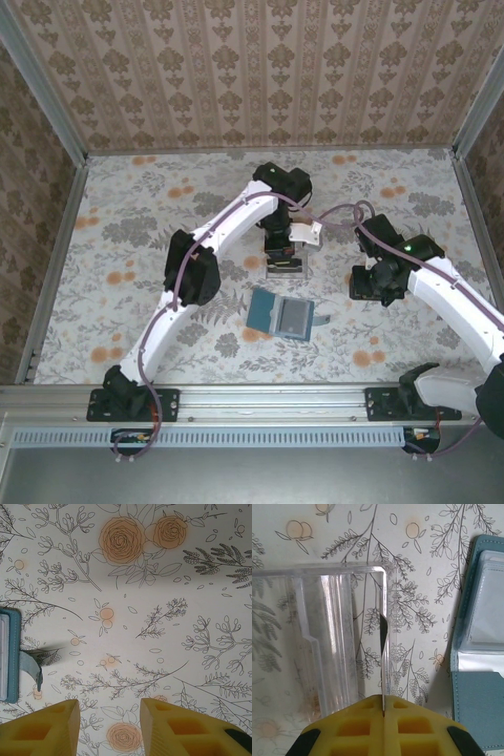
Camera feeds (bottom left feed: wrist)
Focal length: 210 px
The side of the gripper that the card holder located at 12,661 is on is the left.
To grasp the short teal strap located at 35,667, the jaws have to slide left.
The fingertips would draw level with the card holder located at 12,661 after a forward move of eleven centimetres.
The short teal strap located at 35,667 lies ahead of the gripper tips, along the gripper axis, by ten centimetres.
